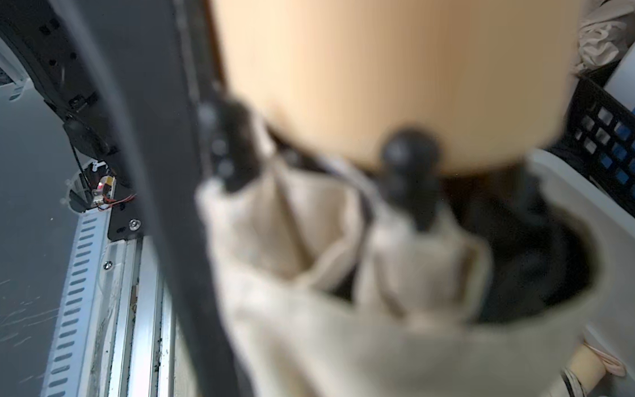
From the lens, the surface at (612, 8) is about 438 mm away.
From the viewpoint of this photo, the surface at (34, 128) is 631 mm away.
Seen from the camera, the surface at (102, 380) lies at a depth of 400 mm.
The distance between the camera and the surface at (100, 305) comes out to 445 mm.
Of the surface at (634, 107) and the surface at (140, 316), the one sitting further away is the surface at (140, 316).
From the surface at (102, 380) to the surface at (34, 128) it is 430 mm.
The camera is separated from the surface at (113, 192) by 507 mm.
